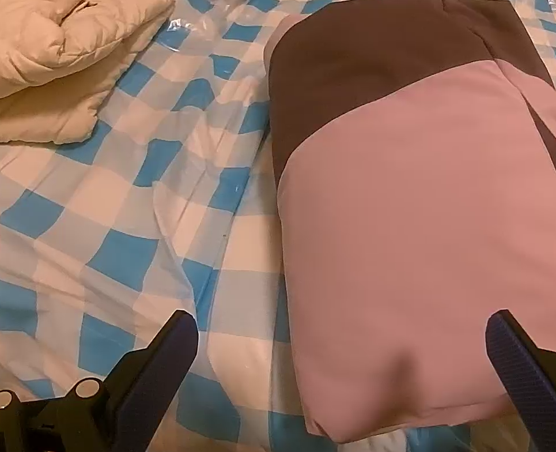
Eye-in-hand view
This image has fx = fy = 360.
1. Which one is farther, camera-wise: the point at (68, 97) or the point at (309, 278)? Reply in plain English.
Of the point at (68, 97) and the point at (309, 278), the one with the larger depth is the point at (68, 97).
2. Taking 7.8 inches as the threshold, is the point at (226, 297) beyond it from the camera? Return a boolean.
True
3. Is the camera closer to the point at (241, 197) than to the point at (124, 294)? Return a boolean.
False
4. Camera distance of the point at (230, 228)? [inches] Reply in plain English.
The distance from the camera to the point at (230, 228) is 13.0 inches.
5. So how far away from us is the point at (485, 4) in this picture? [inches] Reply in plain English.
The point at (485, 4) is at a depth of 9.4 inches.
